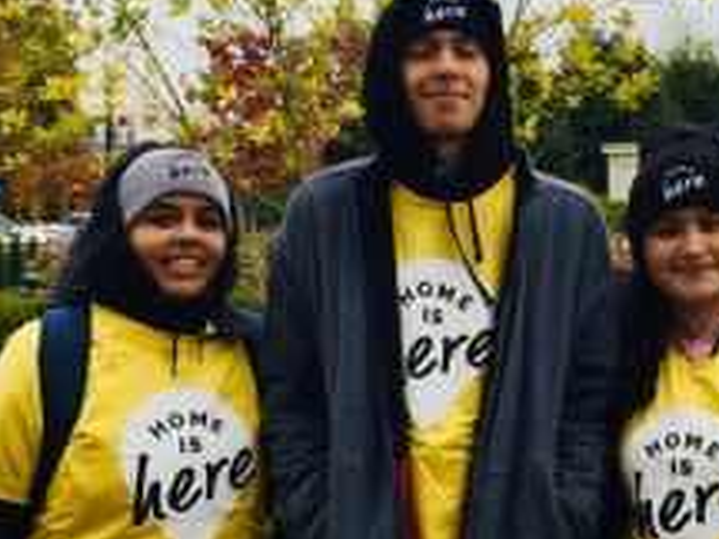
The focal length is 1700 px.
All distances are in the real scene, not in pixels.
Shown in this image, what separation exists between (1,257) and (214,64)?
22.9 feet

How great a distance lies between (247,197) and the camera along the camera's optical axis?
415 inches

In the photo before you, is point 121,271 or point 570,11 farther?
point 570,11

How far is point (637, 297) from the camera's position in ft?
11.2

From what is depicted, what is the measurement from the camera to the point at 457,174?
10.8ft

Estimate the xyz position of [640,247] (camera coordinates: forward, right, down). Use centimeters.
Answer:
(342, 57, -4)

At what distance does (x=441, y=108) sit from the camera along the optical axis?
129 inches

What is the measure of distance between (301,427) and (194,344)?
0.34m

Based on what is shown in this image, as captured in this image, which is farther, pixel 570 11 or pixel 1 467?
pixel 570 11

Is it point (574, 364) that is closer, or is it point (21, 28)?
point (574, 364)

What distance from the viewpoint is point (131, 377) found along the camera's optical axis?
11.1 feet

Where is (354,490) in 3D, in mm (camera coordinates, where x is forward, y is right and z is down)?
(3051, -6, 389)

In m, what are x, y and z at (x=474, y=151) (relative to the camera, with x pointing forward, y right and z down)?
(3.30, 0.22, -0.23)

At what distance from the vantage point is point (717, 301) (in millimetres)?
3347

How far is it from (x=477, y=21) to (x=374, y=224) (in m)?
0.45

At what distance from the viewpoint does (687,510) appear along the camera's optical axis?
3199 millimetres

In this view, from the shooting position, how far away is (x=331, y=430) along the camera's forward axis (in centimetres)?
313

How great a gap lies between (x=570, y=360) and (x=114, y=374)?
88cm

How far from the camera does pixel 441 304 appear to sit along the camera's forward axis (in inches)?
127

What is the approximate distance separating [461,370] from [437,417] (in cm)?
10

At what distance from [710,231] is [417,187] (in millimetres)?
590
